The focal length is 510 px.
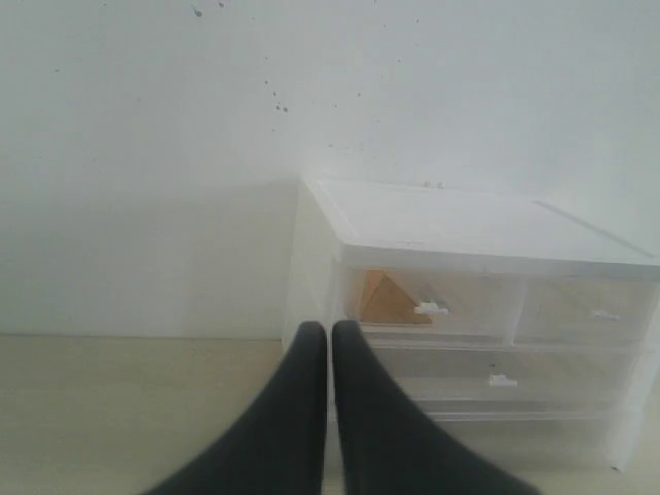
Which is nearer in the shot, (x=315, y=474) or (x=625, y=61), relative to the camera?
(x=315, y=474)

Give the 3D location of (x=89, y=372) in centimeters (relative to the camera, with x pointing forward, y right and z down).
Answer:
(59.5, -27.7, 17.2)

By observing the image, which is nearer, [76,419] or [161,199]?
[76,419]

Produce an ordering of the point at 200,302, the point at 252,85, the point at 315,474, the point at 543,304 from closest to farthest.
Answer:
the point at 315,474 < the point at 543,304 < the point at 252,85 < the point at 200,302

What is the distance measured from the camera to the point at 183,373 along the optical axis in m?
0.61

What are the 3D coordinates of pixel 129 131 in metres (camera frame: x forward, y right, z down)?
(0.591, -0.230, -0.108)

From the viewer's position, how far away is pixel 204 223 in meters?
0.64

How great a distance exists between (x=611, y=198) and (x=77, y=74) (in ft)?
2.31

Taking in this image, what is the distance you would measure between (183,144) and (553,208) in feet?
1.56

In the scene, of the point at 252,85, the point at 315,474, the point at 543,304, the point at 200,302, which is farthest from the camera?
the point at 200,302

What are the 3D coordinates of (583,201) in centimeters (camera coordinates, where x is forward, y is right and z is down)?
(71.7, 35.7, -3.2)

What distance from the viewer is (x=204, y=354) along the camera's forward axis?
2.165 feet

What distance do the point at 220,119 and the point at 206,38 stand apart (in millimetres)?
89

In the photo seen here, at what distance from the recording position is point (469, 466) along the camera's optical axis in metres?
0.06

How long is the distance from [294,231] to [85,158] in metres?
0.26

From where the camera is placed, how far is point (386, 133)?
641mm

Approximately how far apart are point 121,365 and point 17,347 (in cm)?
13.2

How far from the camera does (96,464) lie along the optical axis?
0.47m

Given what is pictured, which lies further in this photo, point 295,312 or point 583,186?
point 583,186

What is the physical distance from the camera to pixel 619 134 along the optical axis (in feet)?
2.27

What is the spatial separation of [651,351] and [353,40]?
46.1cm

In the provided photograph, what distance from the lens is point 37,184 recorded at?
59.4 cm

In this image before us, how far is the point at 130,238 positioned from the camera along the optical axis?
0.63 meters
